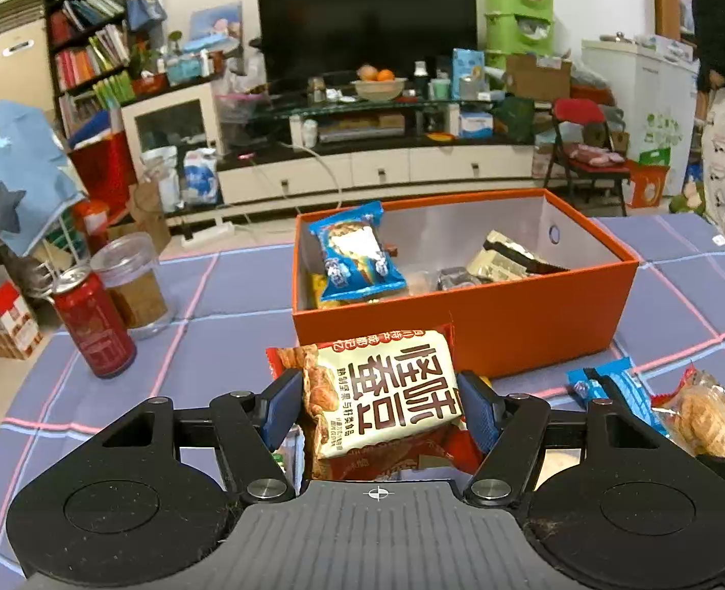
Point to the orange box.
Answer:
(457, 321)

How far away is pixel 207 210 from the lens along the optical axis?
1.534 m

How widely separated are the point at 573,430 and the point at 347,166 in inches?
59.62

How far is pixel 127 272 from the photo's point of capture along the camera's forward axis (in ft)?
1.177

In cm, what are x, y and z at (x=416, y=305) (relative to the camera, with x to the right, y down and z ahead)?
(3.5, 0.7, 24.9)

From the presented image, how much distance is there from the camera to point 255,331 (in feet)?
1.294

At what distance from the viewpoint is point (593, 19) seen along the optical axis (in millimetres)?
1462

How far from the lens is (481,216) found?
398mm

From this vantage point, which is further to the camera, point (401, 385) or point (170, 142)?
point (170, 142)

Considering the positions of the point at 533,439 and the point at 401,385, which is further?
the point at 401,385

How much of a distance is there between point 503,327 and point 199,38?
2115mm

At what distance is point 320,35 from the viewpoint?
1413 mm

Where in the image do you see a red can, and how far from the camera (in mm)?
[92,323], 315 mm

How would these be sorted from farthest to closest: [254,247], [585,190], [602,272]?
[585,190] → [254,247] → [602,272]

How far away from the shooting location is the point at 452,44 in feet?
4.684

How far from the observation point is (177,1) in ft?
4.749

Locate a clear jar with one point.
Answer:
(133, 285)

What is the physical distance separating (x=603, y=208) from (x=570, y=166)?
0.373m

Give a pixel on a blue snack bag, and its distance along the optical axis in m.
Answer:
[358, 257], 0.313 m

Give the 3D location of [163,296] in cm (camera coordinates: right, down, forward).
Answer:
(-23.7, 0.3, 40.8)

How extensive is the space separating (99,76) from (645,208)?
289.8cm
